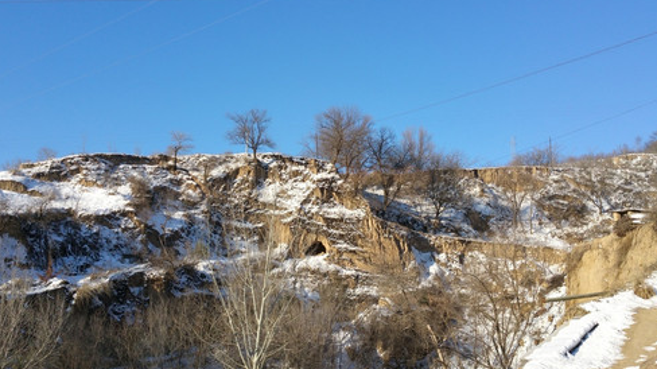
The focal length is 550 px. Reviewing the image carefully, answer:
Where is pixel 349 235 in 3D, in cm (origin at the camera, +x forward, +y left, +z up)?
(4230, -157, -383)

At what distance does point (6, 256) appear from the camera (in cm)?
3356

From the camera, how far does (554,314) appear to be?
29699 millimetres

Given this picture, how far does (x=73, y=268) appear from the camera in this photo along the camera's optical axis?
3566cm

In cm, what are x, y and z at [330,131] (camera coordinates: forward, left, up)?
(5702, -19, 549)

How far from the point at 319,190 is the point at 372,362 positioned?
18.3m

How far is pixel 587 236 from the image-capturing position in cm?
4679

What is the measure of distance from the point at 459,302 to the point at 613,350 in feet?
48.4

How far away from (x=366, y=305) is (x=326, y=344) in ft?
29.6

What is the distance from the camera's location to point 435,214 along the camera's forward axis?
53.4m

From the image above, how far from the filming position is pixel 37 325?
2535cm

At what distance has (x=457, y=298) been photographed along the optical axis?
30.1 metres

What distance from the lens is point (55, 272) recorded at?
1364 inches

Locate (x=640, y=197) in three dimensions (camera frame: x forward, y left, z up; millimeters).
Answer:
(54197, -29888, -1206)

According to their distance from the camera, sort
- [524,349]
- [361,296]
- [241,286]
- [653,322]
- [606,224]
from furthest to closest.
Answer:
[606,224] → [361,296] → [524,349] → [653,322] → [241,286]

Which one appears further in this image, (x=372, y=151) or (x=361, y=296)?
(x=372, y=151)

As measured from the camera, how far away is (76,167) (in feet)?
156

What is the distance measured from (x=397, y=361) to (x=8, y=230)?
25.7 meters

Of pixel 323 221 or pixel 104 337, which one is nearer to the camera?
pixel 104 337

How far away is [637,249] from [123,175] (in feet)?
129

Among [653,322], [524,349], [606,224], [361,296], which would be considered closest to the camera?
[653,322]

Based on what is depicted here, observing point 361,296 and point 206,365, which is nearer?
point 206,365

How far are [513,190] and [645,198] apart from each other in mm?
11771
